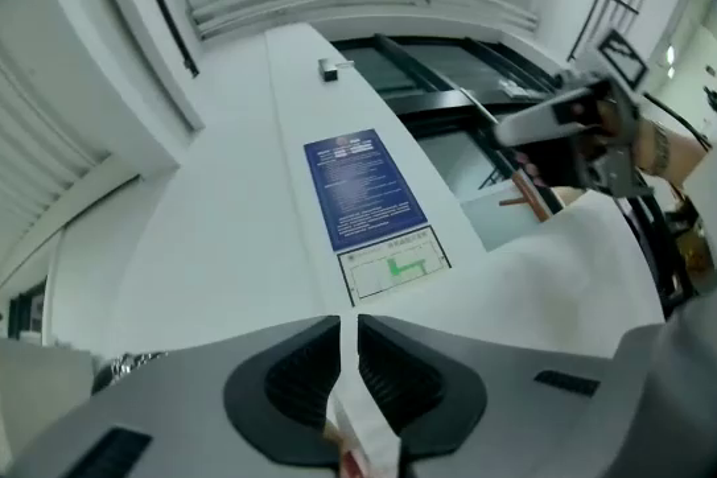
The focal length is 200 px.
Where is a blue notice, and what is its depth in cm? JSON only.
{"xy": [367, 201], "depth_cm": 63.3}
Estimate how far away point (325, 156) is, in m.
0.730
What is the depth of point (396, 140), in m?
0.765
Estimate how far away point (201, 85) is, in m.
1.204
